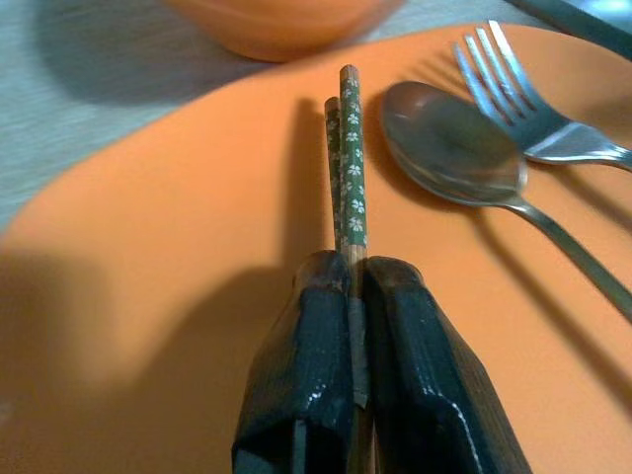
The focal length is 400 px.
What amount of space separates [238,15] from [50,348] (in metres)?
0.111

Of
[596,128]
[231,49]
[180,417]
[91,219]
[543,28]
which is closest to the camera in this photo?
[180,417]

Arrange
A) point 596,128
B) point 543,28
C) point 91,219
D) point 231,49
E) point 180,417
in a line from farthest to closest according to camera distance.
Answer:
point 543,28 > point 231,49 > point 596,128 > point 91,219 > point 180,417

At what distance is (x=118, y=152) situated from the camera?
0.127 m

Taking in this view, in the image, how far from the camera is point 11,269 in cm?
10.6

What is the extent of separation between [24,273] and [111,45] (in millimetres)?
131

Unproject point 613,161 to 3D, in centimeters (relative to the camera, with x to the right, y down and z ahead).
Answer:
(9.6, -2.6, 13.0)

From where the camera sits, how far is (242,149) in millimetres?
134

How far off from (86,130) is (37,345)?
0.091 meters

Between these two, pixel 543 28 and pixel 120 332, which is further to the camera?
pixel 543 28

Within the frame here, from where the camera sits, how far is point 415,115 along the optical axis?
5.49 inches

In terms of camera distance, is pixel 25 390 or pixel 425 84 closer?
pixel 25 390

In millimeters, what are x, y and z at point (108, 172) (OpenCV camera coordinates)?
(-64, -21, 122)

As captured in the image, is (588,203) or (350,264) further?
(588,203)

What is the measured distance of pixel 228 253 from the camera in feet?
0.373

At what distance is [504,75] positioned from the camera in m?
0.149

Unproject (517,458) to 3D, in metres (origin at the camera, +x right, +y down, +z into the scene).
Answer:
(0.028, 0.031, 0.056)

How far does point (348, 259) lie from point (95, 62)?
158 millimetres

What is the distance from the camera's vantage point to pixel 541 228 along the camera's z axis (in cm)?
11.9

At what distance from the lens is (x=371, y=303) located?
8.2 centimetres

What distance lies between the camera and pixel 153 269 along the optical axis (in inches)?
4.26

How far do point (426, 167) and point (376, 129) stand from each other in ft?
0.077

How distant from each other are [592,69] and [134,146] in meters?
0.167
